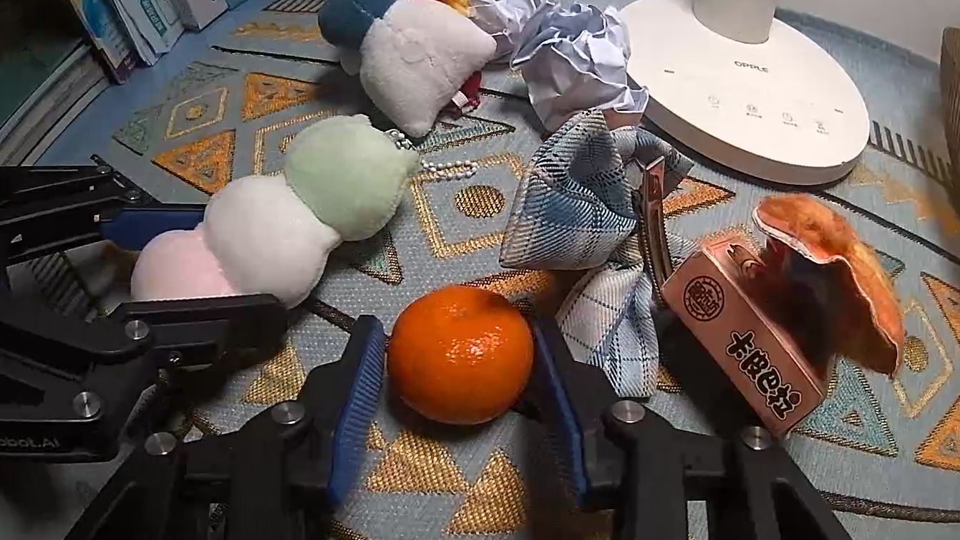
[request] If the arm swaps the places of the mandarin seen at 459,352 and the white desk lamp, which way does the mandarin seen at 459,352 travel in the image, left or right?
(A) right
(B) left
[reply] A
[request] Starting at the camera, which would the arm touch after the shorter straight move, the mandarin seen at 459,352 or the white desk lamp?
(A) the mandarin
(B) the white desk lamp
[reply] A
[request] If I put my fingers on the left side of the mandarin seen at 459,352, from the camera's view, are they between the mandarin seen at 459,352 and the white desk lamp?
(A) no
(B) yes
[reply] A
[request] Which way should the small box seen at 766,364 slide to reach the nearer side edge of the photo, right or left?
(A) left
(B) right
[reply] B
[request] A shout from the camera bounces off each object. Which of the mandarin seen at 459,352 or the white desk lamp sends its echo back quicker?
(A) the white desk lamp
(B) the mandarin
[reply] B
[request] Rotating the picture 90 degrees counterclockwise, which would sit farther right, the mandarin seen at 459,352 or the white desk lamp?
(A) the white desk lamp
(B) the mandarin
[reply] B
